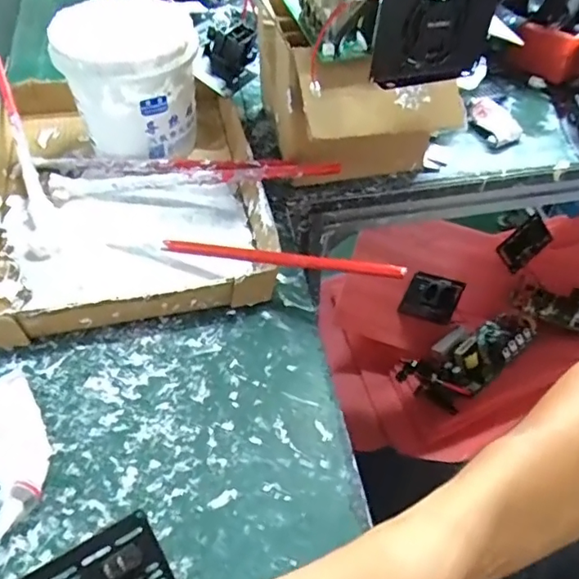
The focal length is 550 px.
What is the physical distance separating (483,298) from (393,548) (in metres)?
0.848

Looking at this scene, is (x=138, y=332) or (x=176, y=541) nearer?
(x=176, y=541)

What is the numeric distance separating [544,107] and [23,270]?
58.0 cm

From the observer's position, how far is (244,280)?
432 millimetres

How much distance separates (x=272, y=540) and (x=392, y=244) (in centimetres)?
75.9

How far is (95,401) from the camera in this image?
15.71 inches

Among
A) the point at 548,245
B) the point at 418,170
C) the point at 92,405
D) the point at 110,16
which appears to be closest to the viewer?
the point at 92,405

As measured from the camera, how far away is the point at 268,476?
0.364m

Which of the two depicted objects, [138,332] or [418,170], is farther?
[418,170]

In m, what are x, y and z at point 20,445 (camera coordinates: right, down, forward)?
(-0.177, 0.103, 0.371)

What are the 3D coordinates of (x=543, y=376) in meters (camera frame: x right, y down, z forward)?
(0.400, 0.137, 0.847)

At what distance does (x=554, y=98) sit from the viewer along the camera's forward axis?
63.9cm

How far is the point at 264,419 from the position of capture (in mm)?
389

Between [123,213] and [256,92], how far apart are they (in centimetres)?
23.8

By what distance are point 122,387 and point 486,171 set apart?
43.3 cm

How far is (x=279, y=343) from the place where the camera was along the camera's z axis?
432mm

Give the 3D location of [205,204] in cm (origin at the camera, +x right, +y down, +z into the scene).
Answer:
(-8.0, -8.2, 53.0)

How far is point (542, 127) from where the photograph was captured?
0.603 metres

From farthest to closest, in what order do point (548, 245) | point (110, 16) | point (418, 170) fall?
point (548, 245) > point (418, 170) > point (110, 16)

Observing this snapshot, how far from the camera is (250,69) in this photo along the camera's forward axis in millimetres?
642

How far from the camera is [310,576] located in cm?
22.9

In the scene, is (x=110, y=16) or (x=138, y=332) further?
(x=110, y=16)

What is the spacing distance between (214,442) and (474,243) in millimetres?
773
